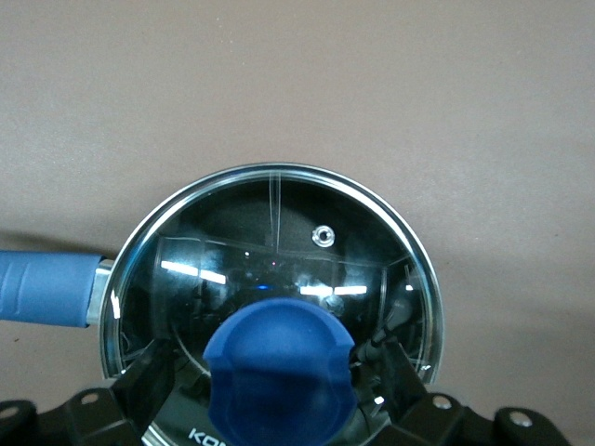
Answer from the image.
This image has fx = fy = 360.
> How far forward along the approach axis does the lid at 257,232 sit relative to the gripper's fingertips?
2.7 cm.
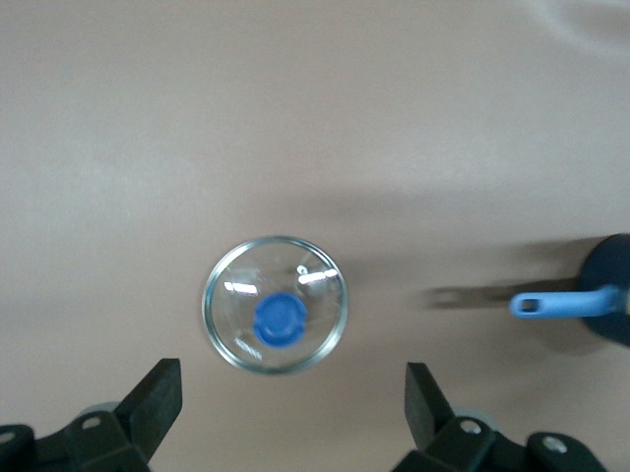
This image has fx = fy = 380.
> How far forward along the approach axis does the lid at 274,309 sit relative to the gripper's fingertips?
24.4 cm.
